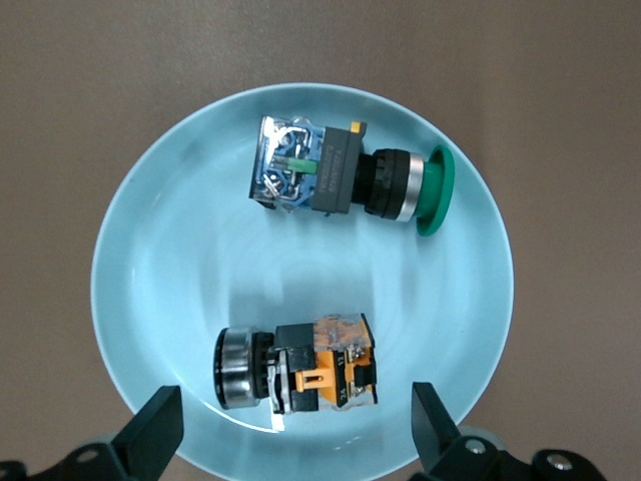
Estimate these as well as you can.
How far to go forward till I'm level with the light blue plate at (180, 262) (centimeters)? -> 2.2
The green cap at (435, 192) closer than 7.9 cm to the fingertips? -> No.
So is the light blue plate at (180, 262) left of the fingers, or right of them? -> left
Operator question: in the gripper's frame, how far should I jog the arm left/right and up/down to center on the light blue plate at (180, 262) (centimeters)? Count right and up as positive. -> -5.7, 5.3
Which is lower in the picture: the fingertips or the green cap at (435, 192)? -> The fingertips.
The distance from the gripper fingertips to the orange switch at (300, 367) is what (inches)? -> 0.6
